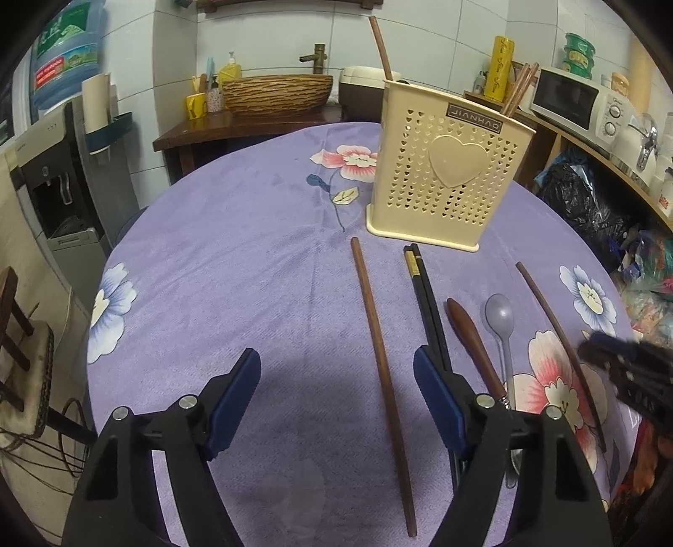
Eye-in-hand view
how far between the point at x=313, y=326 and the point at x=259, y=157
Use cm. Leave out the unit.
33.3
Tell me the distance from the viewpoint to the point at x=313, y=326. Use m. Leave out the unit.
0.182
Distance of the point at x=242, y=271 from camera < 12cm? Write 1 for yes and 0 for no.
0
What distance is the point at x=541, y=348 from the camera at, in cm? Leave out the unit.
18.0
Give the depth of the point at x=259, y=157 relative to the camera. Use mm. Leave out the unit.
382
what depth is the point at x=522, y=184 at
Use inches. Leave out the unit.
36.3
